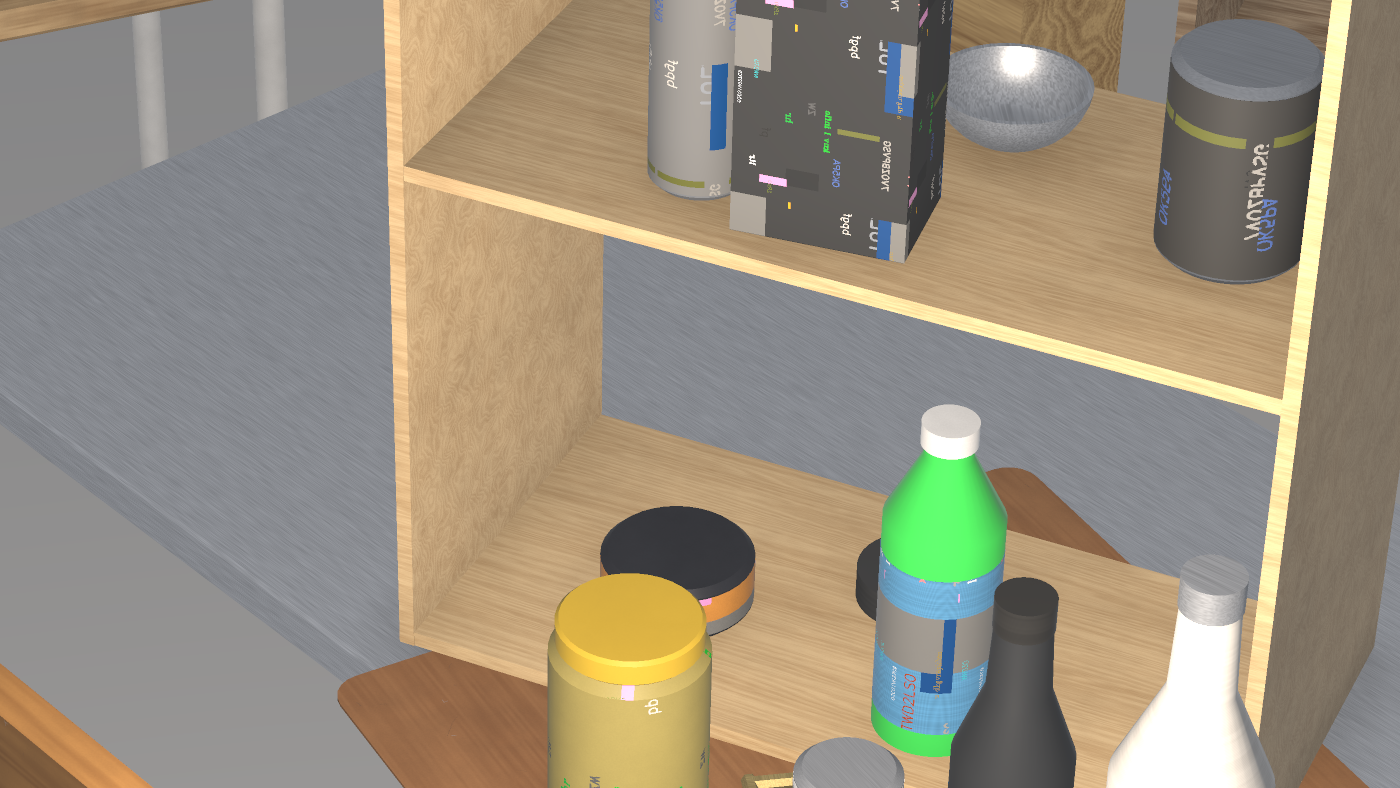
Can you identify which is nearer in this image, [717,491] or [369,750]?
[717,491]

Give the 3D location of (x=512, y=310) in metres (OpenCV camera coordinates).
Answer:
(-0.102, -0.046, 2.242)

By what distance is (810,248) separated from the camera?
6.588 feet

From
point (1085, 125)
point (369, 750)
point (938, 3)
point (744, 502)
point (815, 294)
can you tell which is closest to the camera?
point (938, 3)

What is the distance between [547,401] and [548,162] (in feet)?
0.924

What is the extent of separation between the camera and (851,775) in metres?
1.944

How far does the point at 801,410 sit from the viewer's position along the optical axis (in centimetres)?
243.3

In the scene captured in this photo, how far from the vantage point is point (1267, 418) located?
3.888m

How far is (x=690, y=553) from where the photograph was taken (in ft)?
7.340

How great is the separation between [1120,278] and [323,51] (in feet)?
8.289

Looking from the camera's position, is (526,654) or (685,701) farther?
(526,654)

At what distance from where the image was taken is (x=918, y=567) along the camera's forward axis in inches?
82.17

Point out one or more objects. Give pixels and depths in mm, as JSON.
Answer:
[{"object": "bowl", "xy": [1016, 95], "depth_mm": 2120}, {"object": "hex key", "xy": [768, 781], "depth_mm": 2138}]

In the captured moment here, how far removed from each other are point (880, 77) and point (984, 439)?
0.507m

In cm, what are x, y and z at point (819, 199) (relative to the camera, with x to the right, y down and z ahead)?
(5.8, -9.4, 199.3)

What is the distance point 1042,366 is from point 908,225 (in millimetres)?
503

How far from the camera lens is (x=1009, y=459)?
7.860 ft

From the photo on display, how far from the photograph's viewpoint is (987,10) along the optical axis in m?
4.129
